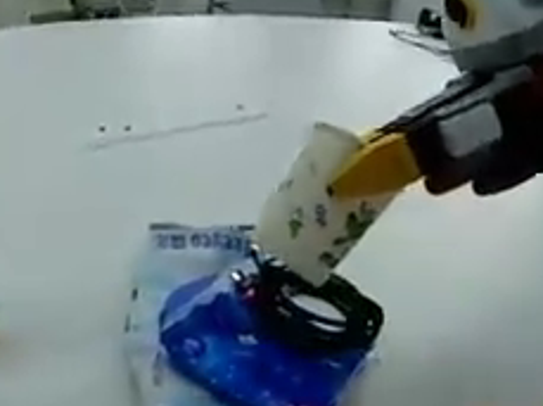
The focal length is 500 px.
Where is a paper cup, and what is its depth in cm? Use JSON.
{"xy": [307, 229], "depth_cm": 27.5}
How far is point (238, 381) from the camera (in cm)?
31.8
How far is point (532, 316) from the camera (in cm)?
42.9
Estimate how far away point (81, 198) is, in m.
0.496
